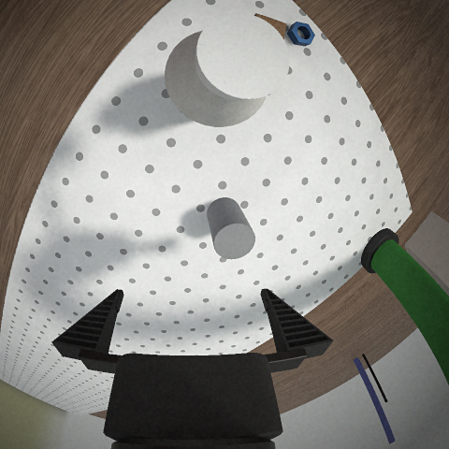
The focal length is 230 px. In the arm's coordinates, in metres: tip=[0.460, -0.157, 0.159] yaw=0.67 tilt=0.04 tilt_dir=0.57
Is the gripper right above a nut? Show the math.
Nut: pixel (304, 30)
Spot straight below the gripper: (187, 216)
Offset right in the picture ≈ 0.131 m
Offset up in the picture ≈ 0.231 m
Picture right, in the arm's axes = (cos(yaw), sin(yaw)) = (cos(0.67), sin(0.67)) = (0.784, 0.621)
Picture up, in the arm's axes = (-sin(yaw), cos(yaw)) = (-0.621, 0.784)
Move = offset right × picture right + offset up × picture up = 0.131 × (0.784, 0.621) + 0.231 × (-0.621, 0.784) = (-0.041, 0.262) m
New position = tip + move = (0.460, -0.157) + (-0.041, 0.262) = (0.419, 0.105) m
Distance to move = √((-0.041)² + 0.262²) = 0.265 m
Lined up (within 0.02 m)? 0.265 ≥ 0.02, so no
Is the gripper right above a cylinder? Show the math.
Cylinder: pixel (229, 229)
Spot straight below the gripper: (187, 216)
Offset right in the picture ≈ 0.038 m
Offset up in the picture ≈ 0.017 m (measured in the arm's xy plane; from this camera angle, the point appears below the landing spot)
Picture right, in the arm's axes = (cos(yaw), sin(yaw)) = (cos(0.67), sin(0.67)) = (0.784, 0.621)
Picture up, in the arm's axes = (-sin(yaw), cos(yaw)) = (-0.621, 0.784)
Move = offset right × picture right + offset up × picture up = 0.038 × (0.784, 0.621) + 0.017 × (-0.621, 0.784) = (0.019, 0.037) m
New position = tip + move = (0.460, -0.157) + (0.019, 0.037) = (0.479, -0.120) m
Distance to move = √(0.019² + 0.037²) = 0.042 m
Lined up (within 0.02 m)? 0.042 ≥ 0.02, so no
